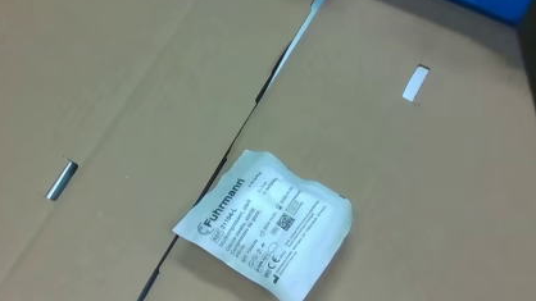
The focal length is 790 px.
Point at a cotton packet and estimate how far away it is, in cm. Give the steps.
Location: (267, 224)
Endpoints: (215, 186), (329, 260)
Size in the image = sqrt((329 - 215)^2 + (260 - 186)^2) = 136 px
True size ≈ 8.0 cm
Depth = focal length * true size / size in the image = 790 * 8.0 / 136 = 46.5 cm
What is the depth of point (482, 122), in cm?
49.8
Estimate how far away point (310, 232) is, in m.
0.44
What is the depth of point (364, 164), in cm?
49.0
